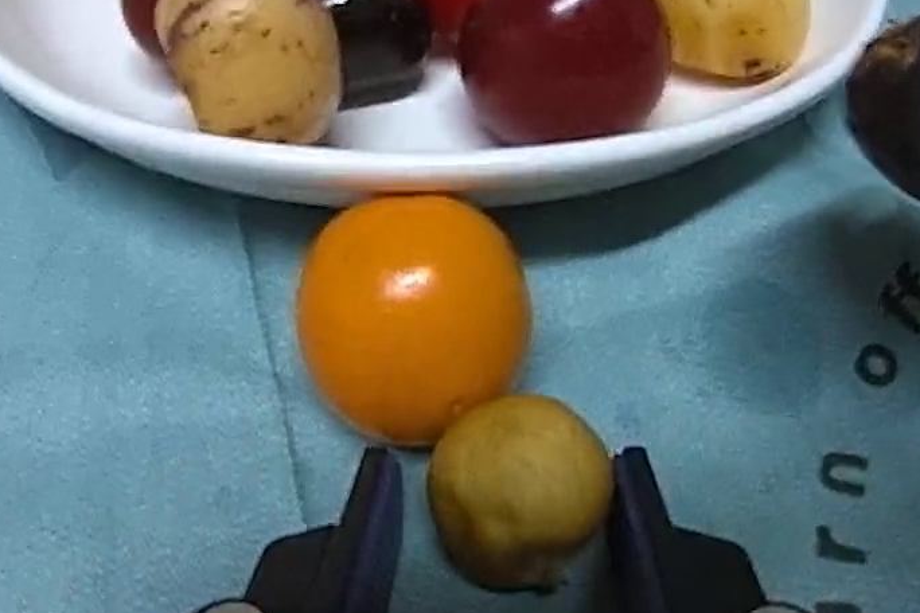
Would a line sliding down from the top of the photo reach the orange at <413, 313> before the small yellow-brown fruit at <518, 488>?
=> Yes.
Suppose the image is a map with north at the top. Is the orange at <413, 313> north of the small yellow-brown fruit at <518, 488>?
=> Yes.
